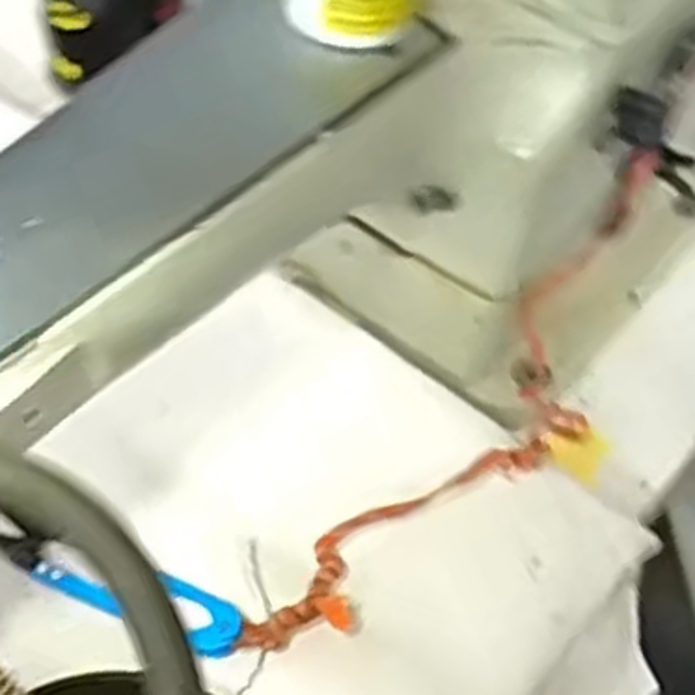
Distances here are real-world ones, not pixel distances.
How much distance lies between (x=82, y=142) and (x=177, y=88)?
0.115ft

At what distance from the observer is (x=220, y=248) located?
309mm

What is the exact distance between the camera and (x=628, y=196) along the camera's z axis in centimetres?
47.5

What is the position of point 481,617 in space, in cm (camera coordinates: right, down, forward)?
(4.3, 8.7, 38.3)

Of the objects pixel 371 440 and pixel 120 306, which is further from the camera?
pixel 371 440

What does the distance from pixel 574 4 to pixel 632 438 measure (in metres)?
0.180

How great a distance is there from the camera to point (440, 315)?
46.4cm

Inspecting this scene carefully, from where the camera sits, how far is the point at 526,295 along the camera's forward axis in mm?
440

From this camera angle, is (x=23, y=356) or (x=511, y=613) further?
(x=511, y=613)

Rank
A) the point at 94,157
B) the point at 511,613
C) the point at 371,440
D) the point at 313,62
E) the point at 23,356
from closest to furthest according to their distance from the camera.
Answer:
the point at 23,356 < the point at 94,157 < the point at 313,62 < the point at 511,613 < the point at 371,440

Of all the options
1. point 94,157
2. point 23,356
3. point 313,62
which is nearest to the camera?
point 23,356

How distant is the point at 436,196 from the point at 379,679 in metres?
0.154

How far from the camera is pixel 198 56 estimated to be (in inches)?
13.52

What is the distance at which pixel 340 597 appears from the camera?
376 millimetres

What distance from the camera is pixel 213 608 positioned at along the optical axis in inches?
14.64

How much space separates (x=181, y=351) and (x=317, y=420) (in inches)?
2.14

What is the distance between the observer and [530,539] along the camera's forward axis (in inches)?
15.79

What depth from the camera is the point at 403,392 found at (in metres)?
0.442

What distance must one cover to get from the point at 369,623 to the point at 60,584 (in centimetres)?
10.0

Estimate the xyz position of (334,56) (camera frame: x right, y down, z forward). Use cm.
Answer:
(-0.4, -8.1, 34.2)

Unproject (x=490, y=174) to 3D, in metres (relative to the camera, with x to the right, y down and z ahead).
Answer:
(0.045, -0.054, 0.382)

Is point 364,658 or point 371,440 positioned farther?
point 371,440

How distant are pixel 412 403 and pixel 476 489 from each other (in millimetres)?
46
